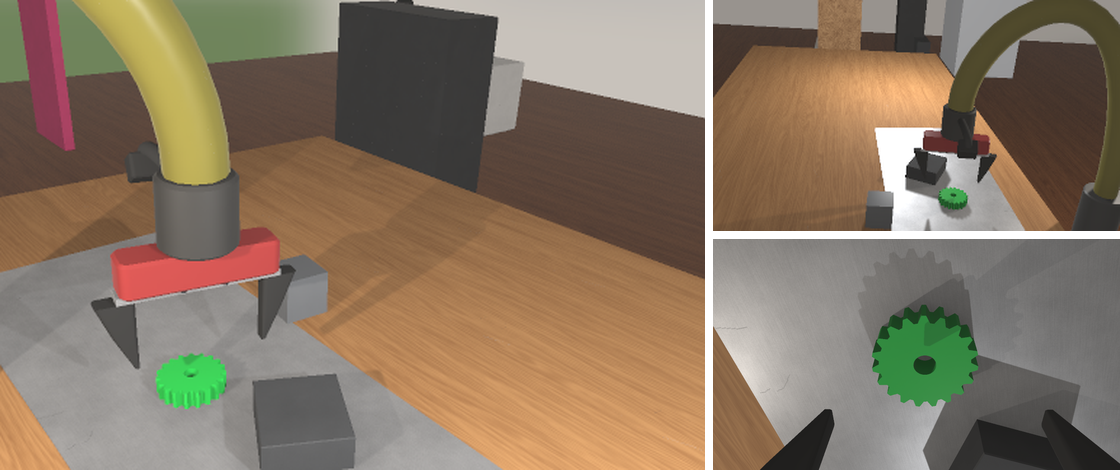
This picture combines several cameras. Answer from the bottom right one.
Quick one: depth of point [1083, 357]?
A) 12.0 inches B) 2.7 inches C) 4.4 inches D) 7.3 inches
D

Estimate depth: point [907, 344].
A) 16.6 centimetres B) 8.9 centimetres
A

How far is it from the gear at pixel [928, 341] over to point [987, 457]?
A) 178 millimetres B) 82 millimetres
B

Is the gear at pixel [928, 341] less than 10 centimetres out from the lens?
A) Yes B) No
B

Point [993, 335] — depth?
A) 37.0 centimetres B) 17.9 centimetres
B

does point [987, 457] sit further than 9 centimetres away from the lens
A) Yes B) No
A

